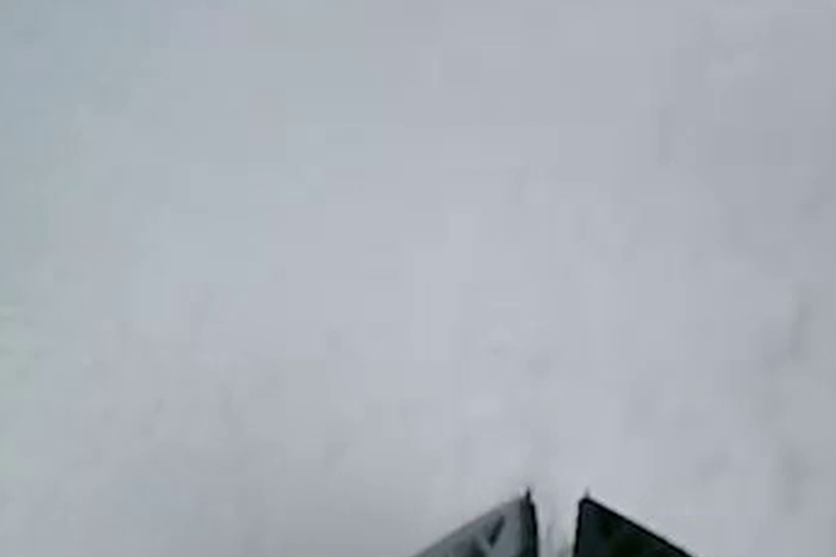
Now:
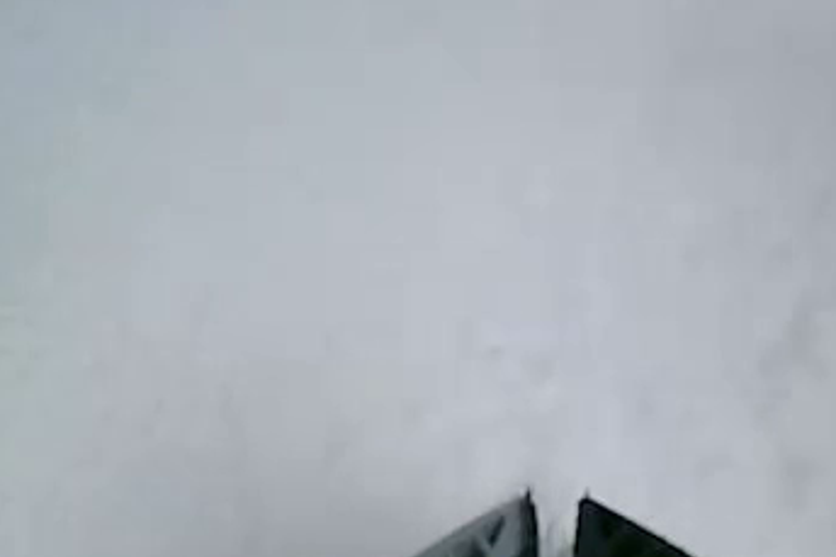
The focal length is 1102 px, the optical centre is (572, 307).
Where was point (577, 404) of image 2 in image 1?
[575, 405]
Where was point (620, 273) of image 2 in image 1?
[619, 274]
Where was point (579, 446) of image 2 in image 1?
[576, 447]
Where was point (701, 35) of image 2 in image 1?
[700, 35]
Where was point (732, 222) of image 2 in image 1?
[731, 223]
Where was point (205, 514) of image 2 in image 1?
[204, 515]
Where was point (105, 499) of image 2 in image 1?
[104, 500]
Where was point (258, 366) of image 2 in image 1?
[257, 366]
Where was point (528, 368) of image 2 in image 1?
[527, 369]
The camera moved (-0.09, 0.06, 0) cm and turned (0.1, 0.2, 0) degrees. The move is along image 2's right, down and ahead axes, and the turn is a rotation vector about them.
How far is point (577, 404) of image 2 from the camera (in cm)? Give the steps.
Match in image 1: (575, 405)
Lens distortion: small
Without the rotation = (575, 405) rotated by (-0.1, -0.2, 0) degrees = (571, 407)
Parallax in x = 571 - 577 = -6 px, too small to triangulate
Estimated depth ≈ 21.1 cm
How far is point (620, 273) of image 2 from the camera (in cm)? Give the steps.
Match in image 1: (619, 274)
Lens distortion: small
Without the rotation = (619, 274) rotated by (-0.1, -0.2, 0) degrees = (615, 276)
Parallax in x = 615 - 620 = -5 px, too small to triangulate
Estimated depth ≈ 22.2 cm
